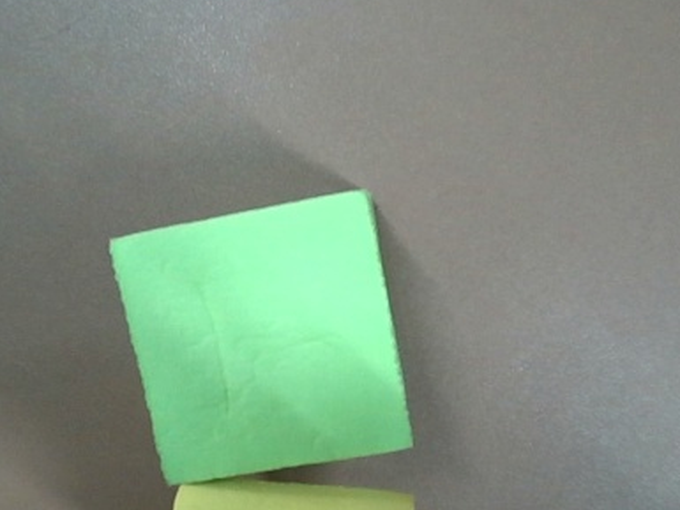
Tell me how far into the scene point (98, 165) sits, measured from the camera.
212 millimeters
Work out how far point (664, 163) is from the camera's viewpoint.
210 millimeters
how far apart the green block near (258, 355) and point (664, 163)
139 millimeters
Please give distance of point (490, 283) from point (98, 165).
126 millimeters
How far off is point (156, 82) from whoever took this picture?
211 millimeters
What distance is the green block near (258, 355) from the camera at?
154 millimeters
